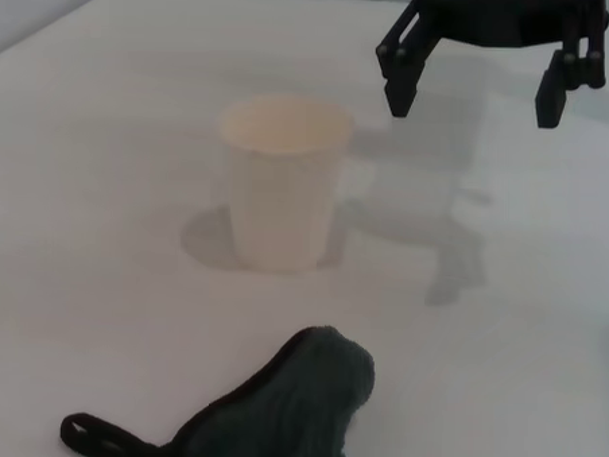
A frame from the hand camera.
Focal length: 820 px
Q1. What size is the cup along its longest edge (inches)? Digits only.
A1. 3.8

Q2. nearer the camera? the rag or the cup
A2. rag

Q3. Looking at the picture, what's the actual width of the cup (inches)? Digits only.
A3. 2.3

